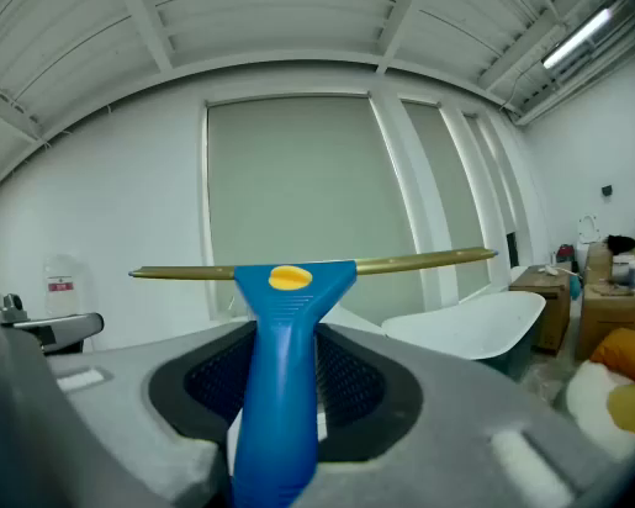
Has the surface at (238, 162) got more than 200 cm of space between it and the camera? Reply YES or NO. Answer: NO
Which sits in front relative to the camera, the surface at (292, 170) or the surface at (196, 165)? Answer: the surface at (196, 165)
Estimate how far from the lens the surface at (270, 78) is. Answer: 109.7 cm
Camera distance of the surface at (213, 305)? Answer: 103.5 cm
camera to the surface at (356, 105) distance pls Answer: 141.2 cm
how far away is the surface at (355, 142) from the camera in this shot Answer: 138.2 cm
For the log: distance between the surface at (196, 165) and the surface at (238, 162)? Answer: 31.6 cm
